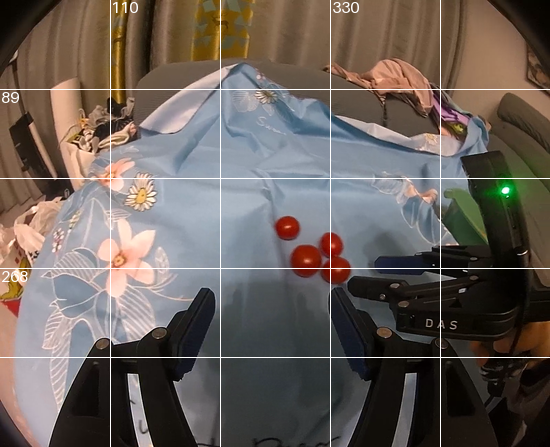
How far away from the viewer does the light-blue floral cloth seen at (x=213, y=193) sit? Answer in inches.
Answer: Its depth is about 9.6 inches.
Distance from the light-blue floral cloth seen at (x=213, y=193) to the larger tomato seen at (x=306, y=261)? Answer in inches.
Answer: My estimate is 5.3 inches.
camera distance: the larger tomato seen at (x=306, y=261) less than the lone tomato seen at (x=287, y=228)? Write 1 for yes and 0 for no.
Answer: 1
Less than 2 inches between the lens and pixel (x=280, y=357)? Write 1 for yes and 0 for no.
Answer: 0
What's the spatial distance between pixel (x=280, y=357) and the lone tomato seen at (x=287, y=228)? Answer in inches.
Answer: Estimated: 5.3 inches.
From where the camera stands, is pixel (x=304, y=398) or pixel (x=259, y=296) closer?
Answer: That would be pixel (x=304, y=398).
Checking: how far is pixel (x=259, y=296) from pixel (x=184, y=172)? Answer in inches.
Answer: Roughly 9.1 inches.
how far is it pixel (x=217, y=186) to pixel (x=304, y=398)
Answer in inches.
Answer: Straight line: 9.6 inches.
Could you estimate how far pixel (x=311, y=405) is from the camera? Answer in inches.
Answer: I'd estimate 4.6 inches.
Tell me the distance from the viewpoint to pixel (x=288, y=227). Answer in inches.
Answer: It's roughly 9.1 inches from the lens.
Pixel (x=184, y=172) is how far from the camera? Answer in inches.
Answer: I'd say 11.8 inches.
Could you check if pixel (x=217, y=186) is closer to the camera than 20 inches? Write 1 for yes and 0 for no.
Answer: 1
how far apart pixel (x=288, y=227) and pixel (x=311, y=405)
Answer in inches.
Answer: Close to 7.0 inches.
